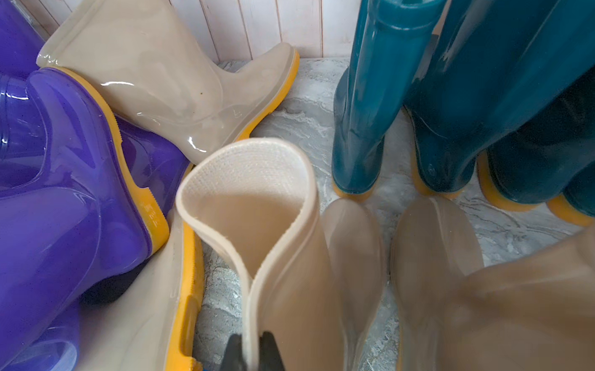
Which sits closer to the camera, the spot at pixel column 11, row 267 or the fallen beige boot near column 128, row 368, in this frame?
The spot at pixel column 11, row 267
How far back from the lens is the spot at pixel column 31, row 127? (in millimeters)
300 mm
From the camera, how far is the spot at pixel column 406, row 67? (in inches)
7.8 in
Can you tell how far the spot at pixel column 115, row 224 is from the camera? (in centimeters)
25.8 cm
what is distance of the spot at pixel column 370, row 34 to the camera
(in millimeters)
188 mm
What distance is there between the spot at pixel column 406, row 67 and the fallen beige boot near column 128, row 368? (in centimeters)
33.3 cm
